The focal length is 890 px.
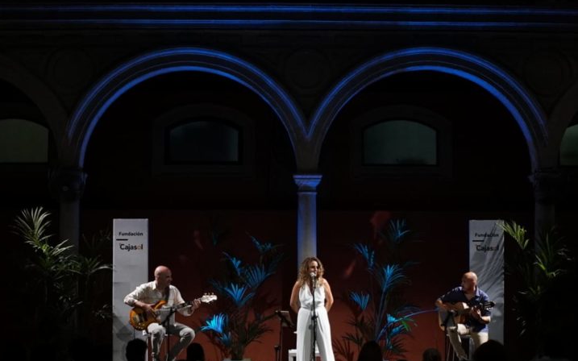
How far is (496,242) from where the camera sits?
1362 cm

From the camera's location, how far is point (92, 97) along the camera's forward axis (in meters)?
12.2

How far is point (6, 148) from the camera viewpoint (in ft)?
48.5

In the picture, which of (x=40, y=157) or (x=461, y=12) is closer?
(x=461, y=12)

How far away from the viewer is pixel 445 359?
13113mm

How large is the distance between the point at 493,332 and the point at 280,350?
10.7ft

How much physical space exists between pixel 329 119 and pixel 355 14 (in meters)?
1.47

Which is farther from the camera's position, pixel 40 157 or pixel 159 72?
pixel 40 157

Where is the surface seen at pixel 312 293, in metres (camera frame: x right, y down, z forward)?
(0.31, 1.50, 11.72)

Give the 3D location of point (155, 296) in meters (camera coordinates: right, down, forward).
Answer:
(-1.92, 1.67, 12.71)

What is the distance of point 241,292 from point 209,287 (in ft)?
3.13

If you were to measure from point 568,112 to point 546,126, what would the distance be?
0.35m

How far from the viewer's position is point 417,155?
47.8 feet

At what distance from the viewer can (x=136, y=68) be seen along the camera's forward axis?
40.2 feet

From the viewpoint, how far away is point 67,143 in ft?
40.1

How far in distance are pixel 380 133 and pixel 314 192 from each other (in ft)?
8.61

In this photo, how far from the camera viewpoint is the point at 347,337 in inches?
532

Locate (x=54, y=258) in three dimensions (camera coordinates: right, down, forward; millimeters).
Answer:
(-3077, 1021, 11627)

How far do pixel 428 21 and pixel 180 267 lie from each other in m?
5.26

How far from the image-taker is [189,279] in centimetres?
1372
